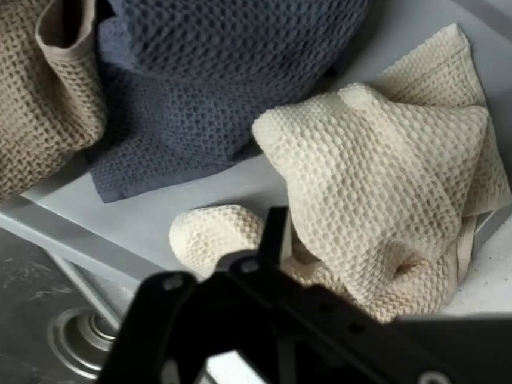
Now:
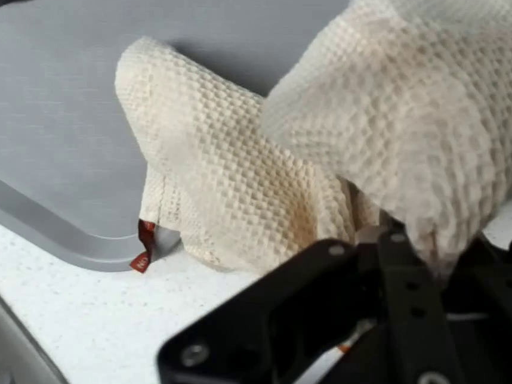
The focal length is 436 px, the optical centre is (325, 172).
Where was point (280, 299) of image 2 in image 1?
on the gripper
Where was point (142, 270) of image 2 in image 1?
hidden
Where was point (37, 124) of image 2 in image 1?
hidden
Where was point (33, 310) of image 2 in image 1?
out of view
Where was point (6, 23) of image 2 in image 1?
[240, 177]
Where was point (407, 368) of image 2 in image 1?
on the gripper
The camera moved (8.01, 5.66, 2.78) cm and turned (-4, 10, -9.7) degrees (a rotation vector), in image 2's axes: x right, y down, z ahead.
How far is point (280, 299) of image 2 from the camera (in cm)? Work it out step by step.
Match in image 1: it moves with the camera, so can't triangulate
Depth by eye ~ 9.9 cm
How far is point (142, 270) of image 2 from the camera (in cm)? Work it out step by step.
Match in image 1: hidden, so can't triangulate
Depth by eye ~ 32.1 cm
